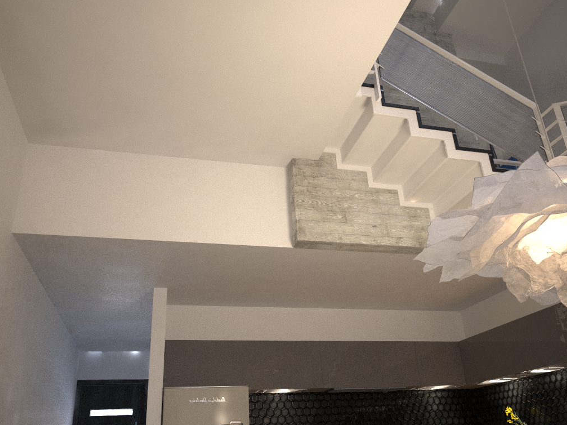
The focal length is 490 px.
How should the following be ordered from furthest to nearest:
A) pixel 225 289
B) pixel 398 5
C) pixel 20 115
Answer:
1. pixel 225 289
2. pixel 20 115
3. pixel 398 5

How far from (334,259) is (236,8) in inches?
96.5

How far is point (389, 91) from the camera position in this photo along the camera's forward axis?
207 inches

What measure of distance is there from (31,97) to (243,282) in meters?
2.58

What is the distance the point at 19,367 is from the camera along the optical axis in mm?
4199

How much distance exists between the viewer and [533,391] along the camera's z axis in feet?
17.3

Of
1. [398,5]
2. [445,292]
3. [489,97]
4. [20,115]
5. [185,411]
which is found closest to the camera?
[398,5]

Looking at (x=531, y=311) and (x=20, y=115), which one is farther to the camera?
(x=531, y=311)

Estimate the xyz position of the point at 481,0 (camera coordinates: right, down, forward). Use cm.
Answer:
(215, -230, 551)

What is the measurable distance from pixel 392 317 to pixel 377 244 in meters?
2.35

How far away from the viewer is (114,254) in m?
4.28

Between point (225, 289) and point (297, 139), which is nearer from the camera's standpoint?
point (297, 139)

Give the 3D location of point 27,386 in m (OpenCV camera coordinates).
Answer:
(-2.37, 1.61, 4.50)

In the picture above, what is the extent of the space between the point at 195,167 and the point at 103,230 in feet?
3.23

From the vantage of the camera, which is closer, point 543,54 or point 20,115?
point 20,115

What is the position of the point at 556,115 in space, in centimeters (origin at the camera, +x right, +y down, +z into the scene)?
(222, -79, 408)

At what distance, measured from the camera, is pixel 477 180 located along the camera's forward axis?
1599mm

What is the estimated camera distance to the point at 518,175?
4.99 ft

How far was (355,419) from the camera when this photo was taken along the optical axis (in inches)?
223

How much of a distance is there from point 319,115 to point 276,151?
0.61m

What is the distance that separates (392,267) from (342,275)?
1.71 ft

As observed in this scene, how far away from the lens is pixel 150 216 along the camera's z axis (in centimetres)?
414

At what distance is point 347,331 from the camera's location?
613cm
